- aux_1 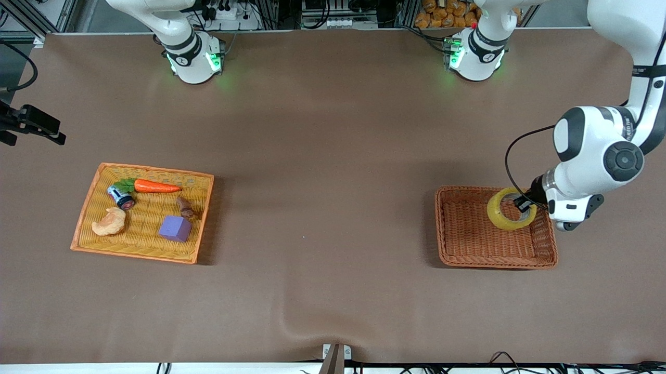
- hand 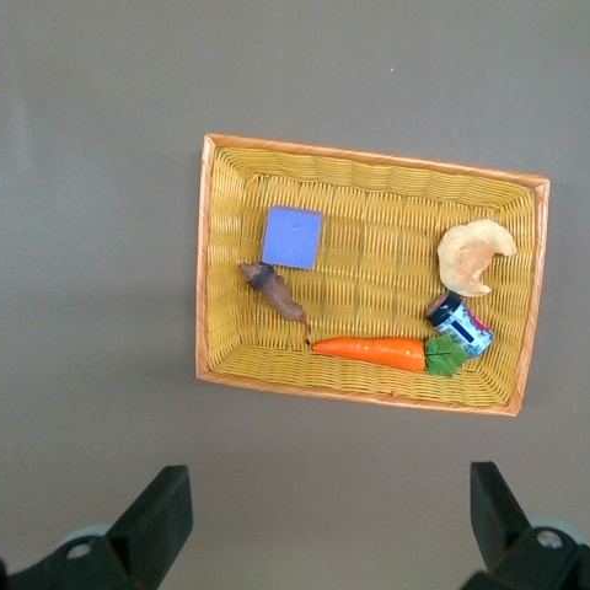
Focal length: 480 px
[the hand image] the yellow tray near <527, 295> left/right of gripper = right
